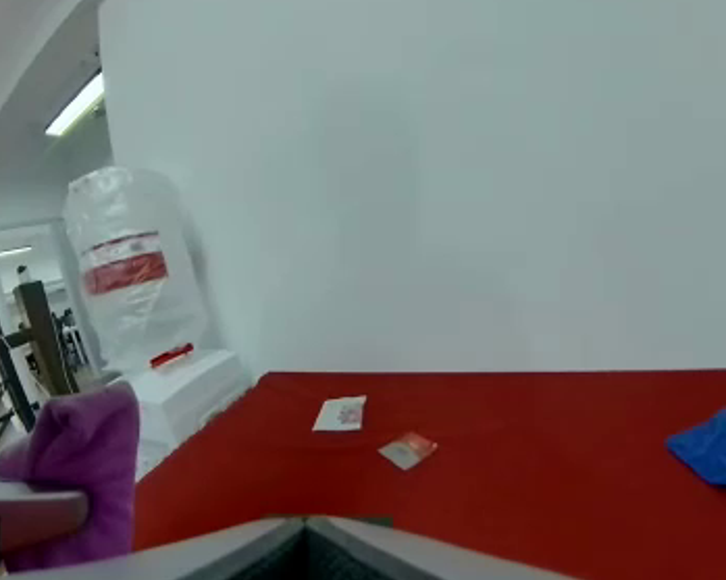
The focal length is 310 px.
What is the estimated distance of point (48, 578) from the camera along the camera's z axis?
28mm

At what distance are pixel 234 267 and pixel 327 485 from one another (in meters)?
0.601

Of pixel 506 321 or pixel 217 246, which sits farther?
pixel 217 246

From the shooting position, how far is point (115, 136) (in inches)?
31.97

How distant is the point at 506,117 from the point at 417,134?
0.173 meters

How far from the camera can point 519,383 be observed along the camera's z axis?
601 millimetres

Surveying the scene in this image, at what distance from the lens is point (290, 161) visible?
69.6 cm

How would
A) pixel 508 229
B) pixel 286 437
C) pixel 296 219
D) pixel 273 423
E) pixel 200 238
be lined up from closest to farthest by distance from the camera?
pixel 286 437, pixel 273 423, pixel 508 229, pixel 296 219, pixel 200 238

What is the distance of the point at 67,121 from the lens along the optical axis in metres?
2.461

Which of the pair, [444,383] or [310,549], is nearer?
[310,549]

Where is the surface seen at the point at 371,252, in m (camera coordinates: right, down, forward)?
(0.018, -0.080, 0.688)

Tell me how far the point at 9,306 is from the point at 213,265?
175.96 inches

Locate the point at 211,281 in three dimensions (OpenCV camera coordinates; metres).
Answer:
(-0.411, -0.035, 0.804)

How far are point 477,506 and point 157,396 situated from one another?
1.963 feet

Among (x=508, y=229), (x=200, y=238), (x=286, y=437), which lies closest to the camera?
(x=286, y=437)

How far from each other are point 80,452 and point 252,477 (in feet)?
1.157

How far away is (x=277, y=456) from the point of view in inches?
17.24

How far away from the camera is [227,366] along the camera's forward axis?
723 millimetres

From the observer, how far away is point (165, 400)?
0.510m

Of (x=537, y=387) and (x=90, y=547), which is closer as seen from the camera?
(x=90, y=547)

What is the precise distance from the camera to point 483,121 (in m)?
0.595

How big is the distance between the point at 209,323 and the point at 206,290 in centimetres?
9.7

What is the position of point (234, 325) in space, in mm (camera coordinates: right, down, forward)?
(-351, 89, 809)
